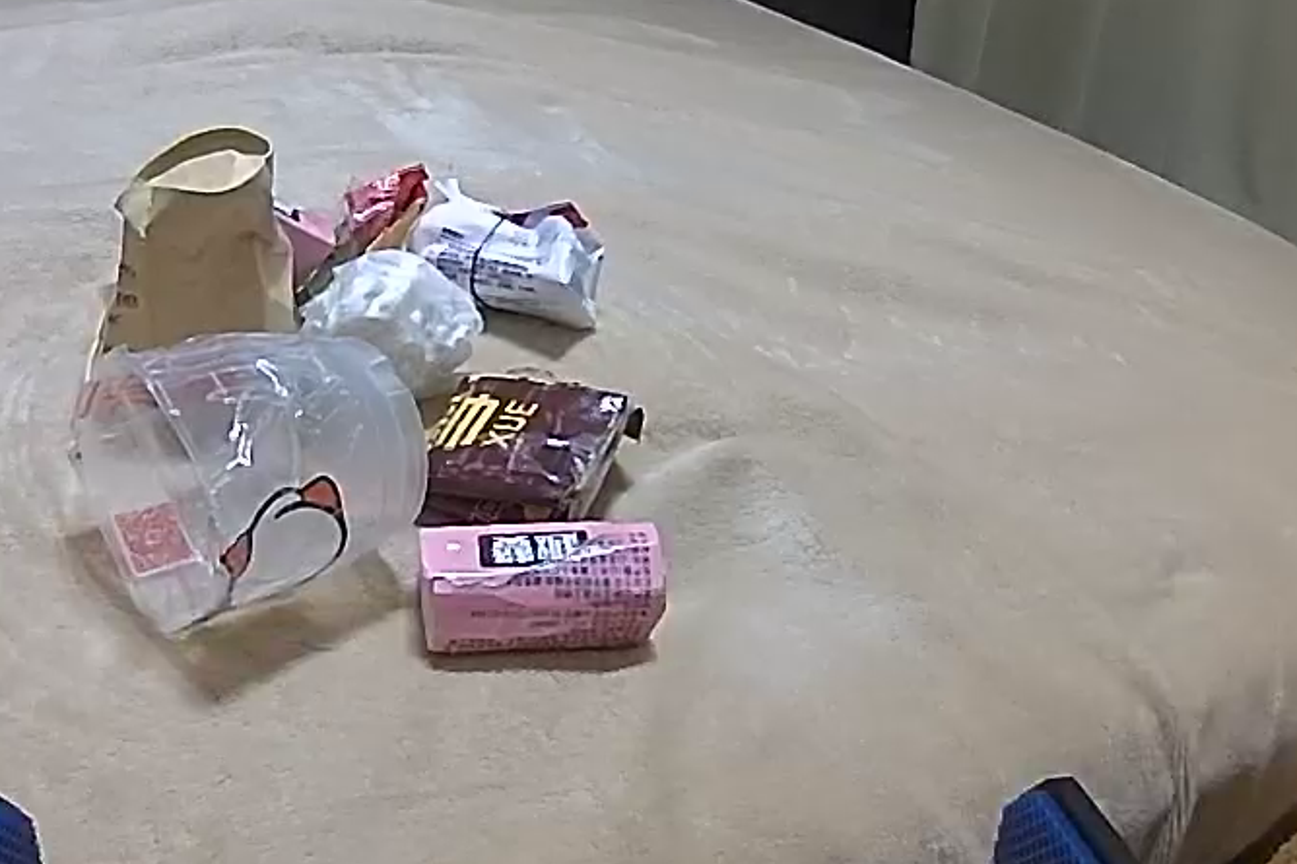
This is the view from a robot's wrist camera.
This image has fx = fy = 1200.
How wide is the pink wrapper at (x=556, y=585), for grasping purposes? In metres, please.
0.032 m.

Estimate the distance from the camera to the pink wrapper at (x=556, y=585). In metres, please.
0.307 m.

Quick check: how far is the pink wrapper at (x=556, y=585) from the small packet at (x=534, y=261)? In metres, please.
0.149 m.

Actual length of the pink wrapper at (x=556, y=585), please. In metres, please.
0.063 m.

